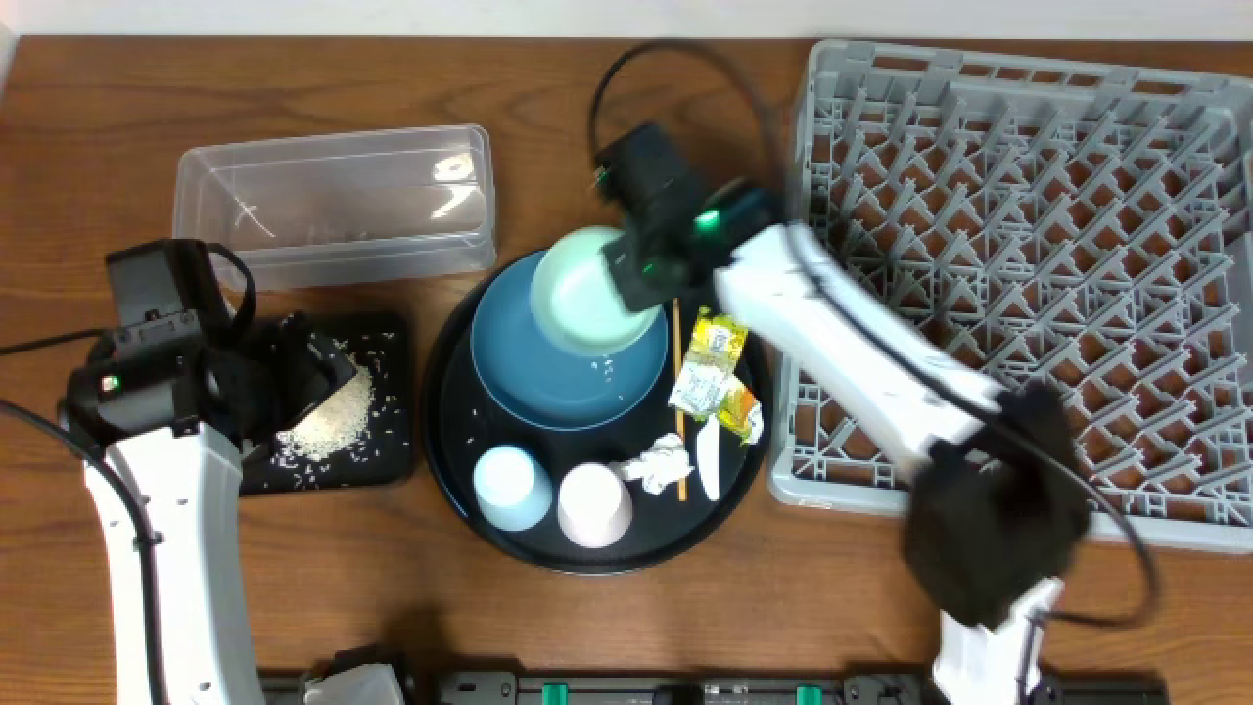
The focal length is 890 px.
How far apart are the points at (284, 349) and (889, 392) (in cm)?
43.1
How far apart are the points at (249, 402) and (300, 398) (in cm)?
12.5
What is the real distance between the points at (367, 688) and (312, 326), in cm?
27.2
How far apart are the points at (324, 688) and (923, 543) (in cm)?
45.4
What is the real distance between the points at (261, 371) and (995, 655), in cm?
52.1
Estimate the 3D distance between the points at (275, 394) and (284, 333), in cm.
5.4
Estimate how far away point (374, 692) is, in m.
0.651
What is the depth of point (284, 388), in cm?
64.9
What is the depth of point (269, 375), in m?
0.628
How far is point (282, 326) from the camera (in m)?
0.659
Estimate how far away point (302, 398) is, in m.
0.658
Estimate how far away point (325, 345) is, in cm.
68.0
